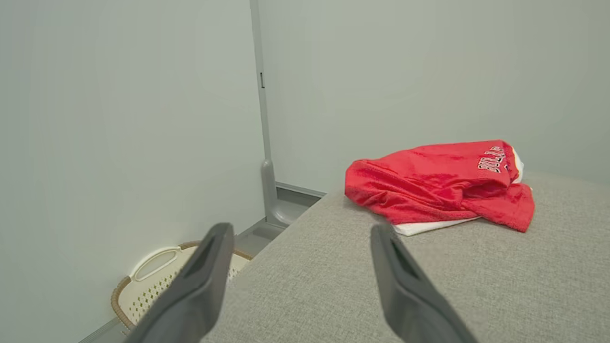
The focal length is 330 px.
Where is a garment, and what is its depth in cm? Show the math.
Position in the image: (441, 183)
Edges: (344, 191), (528, 185)
Size in the image = sqrt((528 - 344)**2 + (191 - 185)**2) = 184 px
True size ~ 22.2 cm
Depth = focal length * true size / size in the image = 330 * 22.2 / 184 = 39.8 cm
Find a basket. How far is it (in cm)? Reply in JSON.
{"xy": [155, 281], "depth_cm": 67.8}
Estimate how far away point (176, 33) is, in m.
0.592
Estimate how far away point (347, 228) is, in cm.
38.1
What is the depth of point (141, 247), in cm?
65.5
